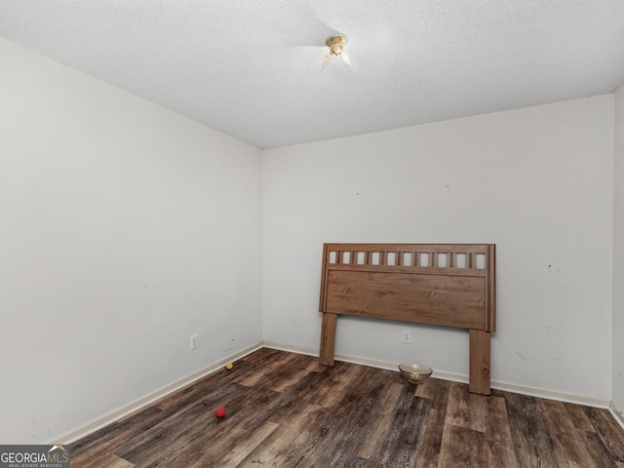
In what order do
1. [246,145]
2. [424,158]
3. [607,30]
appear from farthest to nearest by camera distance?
1. [246,145]
2. [424,158]
3. [607,30]

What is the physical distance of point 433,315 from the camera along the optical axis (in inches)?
111

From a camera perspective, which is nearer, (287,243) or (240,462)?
(240,462)

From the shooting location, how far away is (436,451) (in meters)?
1.89

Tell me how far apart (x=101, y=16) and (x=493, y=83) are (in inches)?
93.4

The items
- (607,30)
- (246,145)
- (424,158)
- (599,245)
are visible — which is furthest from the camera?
(246,145)

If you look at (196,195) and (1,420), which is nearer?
(1,420)

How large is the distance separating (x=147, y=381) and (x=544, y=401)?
3068mm

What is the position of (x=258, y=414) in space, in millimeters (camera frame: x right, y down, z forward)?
(-378, 1285, 2285)

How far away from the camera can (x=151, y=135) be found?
252 cm

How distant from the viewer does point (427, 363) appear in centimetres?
295

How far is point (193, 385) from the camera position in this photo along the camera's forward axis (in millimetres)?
2752

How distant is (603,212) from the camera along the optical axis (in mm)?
2406

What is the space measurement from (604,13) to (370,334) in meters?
2.77

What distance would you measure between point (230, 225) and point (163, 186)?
2.78ft

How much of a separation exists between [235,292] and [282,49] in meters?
2.35

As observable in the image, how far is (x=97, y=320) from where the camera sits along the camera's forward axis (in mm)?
2141

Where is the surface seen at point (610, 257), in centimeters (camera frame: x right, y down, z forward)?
(221, 18, 238)

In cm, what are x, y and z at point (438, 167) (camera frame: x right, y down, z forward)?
(116, -61, 295)

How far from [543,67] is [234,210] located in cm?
276

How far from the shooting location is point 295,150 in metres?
3.65

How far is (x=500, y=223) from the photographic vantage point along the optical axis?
2.71 metres

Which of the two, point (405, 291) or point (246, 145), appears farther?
point (246, 145)
